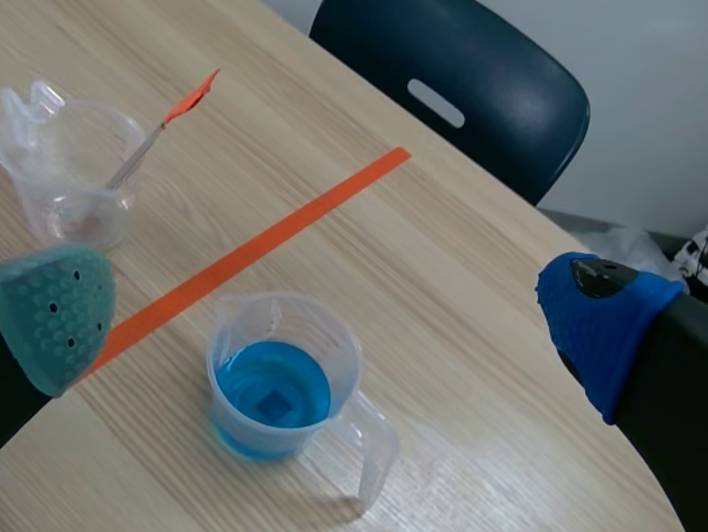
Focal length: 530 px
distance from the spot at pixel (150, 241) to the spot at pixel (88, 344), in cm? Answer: ~36.8cm
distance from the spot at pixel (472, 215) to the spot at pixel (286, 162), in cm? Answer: ~21.0cm
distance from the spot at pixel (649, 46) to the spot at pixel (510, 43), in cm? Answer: ~82.9cm
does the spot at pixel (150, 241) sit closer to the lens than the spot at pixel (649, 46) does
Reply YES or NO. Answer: YES
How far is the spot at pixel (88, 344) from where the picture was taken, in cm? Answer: ~10.3cm
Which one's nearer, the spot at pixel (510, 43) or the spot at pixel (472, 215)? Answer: the spot at pixel (472, 215)
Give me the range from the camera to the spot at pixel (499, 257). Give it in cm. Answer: ~55.5cm
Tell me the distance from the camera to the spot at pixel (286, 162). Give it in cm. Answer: ~54.7cm
